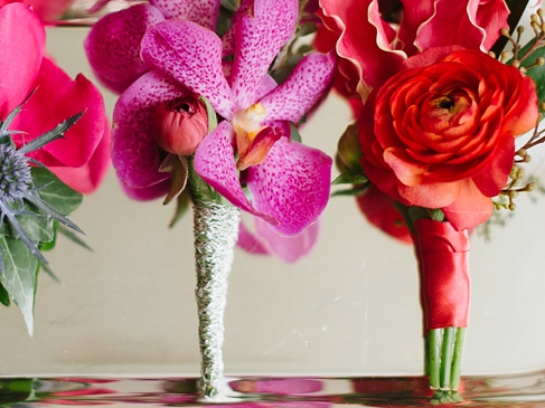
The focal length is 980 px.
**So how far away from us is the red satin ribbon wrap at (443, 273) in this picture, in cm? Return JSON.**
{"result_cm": 26.2}

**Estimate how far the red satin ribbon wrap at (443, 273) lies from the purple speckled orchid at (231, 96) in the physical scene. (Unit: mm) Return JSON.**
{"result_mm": 77}

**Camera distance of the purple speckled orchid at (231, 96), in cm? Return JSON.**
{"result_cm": 24.3}

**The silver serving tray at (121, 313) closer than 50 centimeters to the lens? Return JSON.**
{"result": true}

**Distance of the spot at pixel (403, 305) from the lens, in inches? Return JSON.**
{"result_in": 10.9}

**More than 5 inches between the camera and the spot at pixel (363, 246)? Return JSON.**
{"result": true}

